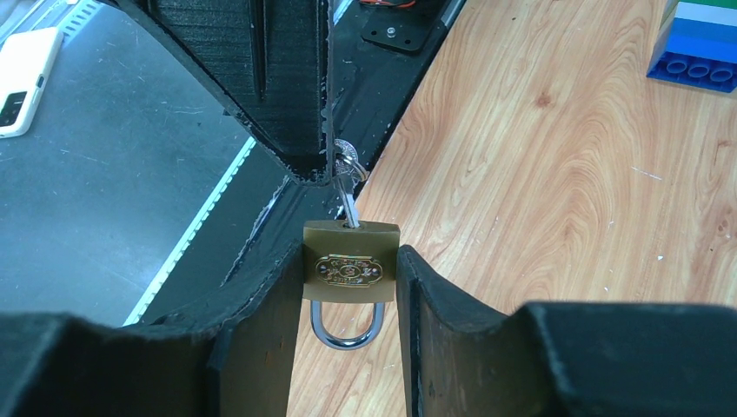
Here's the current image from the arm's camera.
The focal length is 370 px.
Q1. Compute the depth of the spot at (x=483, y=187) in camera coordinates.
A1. Approx. 32.4 centimetres.

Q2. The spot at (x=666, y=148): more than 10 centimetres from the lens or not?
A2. Yes.

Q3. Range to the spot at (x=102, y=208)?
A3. Approx. 38.4 centimetres.

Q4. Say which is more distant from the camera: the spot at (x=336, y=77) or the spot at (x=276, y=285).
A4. The spot at (x=336, y=77).

